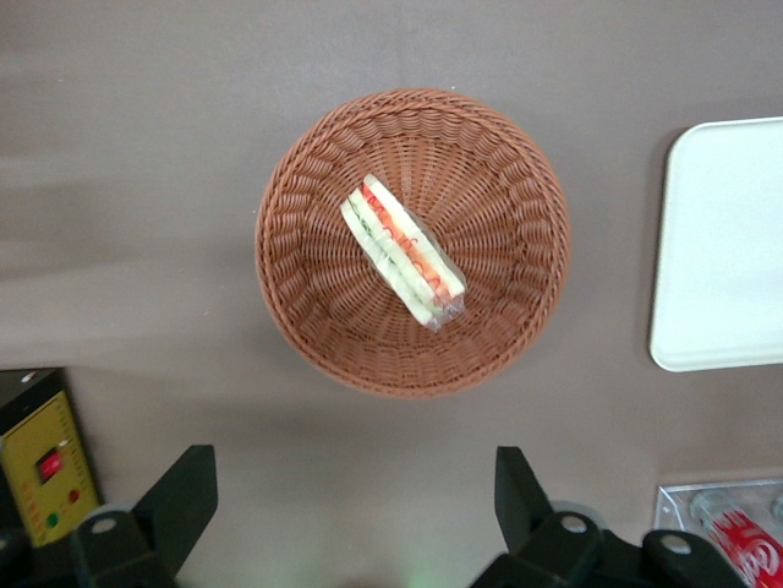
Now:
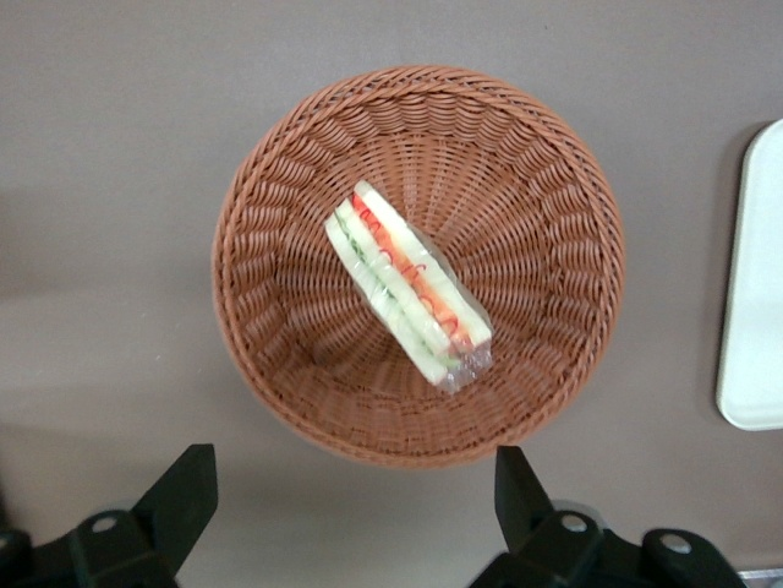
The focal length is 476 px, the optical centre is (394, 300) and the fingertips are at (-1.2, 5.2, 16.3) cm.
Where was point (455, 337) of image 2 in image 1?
[438, 291]
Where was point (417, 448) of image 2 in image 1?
[411, 383]
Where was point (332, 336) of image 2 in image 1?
[345, 295]
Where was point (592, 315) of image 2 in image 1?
[546, 278]
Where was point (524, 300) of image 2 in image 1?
[495, 267]
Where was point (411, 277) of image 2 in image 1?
[407, 247]
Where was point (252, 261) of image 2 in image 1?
[284, 236]
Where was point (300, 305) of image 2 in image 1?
[320, 271]
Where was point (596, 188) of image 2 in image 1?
[547, 181]
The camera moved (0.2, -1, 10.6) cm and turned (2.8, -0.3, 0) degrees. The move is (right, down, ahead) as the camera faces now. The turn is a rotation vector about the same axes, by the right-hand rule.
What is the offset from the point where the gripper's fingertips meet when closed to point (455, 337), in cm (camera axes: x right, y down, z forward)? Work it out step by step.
Match in image 1: (438, 291)
Lens distortion: small
Corrected for the turn = (438, 291) rotated by (-2.8, 0.3, 0) degrees = (441, 314)
Disparity in y = 314 - 337 = -23 px
Pixels from centre = 314 - 300 = 14 px
Depth = (focal length * move down - pixels from centre * move ahead) / disparity = (476 * (-1) - 14 * 10.6) / (-23) = (-476 - 148.4) / (-23) = -624.4 / (-23) = 27.1 cm
Right of the camera = (x - centre x) * depth / focal length = (455 - 394) * 27.1 / 476 = 3.5 cm
Down from the camera = (y - centre y) * depth / focal length = (337 - 300) * 27.1 / 476 = 2.1 cm
From the fingertips = (right, down, depth) - fingertips = (3.5, 2.1, 27.1) - (-1.2, 5.2, 16.3) = (4.7, -3.1, 10.8) cm
Is that point where the fingertips would close? no
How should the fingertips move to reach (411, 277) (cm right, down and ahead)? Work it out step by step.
Match in image 1: (407, 247)
Lens distortion: small
Corrected for the turn = (407, 247) rotated by (-2.8, 0.3, 0) degrees = (409, 270)
Disparity in y = 270 - 277 = -7 px, too small to triangulate
Depth ~ 29.2 cm
Right of the camera = (x - centre x) * depth / focal length = (411 - 394) * 29.2 / 476 = 1.0 cm
Down from the camera = (y - centre y) * depth / focal length = (277 - 300) * 29.2 / 476 = -1.4 cm
From the fingertips = (right, down, depth) - fingertips = (1.0, -1.4, 29.2) - (-1.2, 5.2, 16.3) = (2.2, -6.6, 12.9) cm
Is that point where the fingertips would close? no
